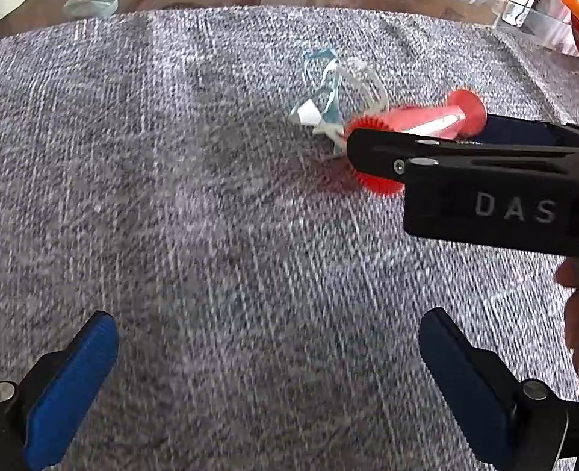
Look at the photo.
- the point at (x=196, y=14) depth estimate: 8 in
- depth of the point at (x=448, y=135): 7 in
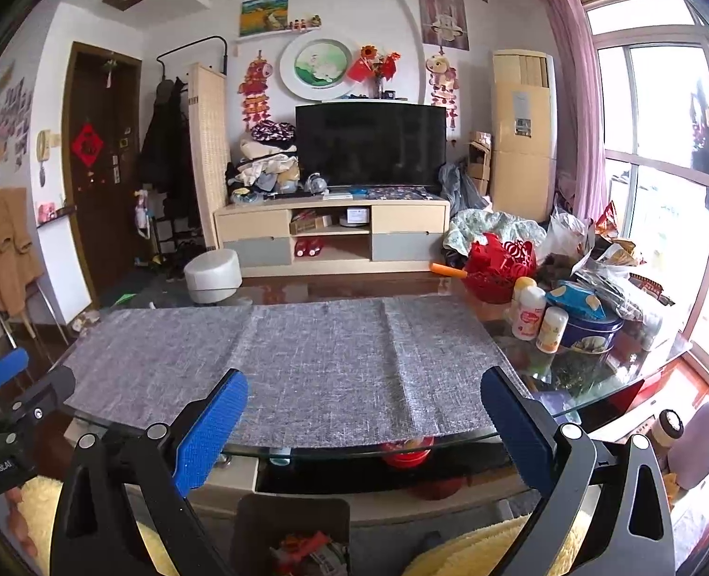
- the point at (x=427, y=486) depth estimate: 18 in
- depth of the point at (x=483, y=75): 67 in
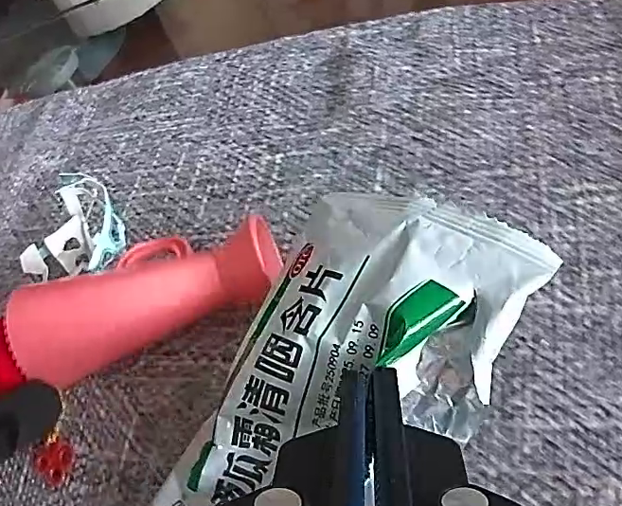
- the point at (x=393, y=107) depth estimate: 8 in
- depth of the point at (x=470, y=80): 8 in
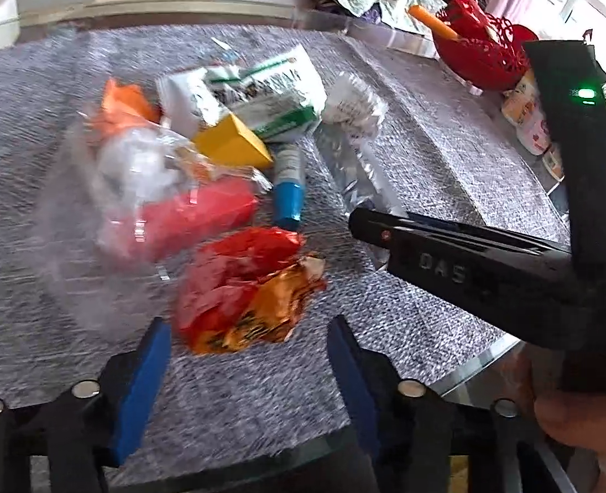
- the point at (x=148, y=291) depth estimate: 6 in
- depth of the point at (x=512, y=126): 18 in
